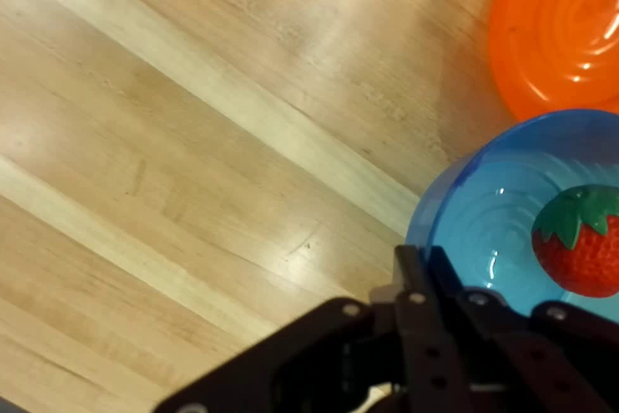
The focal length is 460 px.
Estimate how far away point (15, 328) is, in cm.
36.0
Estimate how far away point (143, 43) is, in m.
0.26
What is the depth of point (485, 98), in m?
0.25
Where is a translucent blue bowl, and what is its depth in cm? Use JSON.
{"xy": [497, 190], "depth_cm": 20.4}
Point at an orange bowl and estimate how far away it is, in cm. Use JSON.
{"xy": [591, 83], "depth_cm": 24.1}
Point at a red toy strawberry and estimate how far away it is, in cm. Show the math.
Pixel: (598, 246)
Endpoints: (593, 185), (593, 296)
Size in pixels = 296 − 185 = 111 px
True size ≈ 4.5 cm
Distance = focal length × true size ÷ size in pixels = 460 × 4.5 ÷ 111 = 18.6 cm
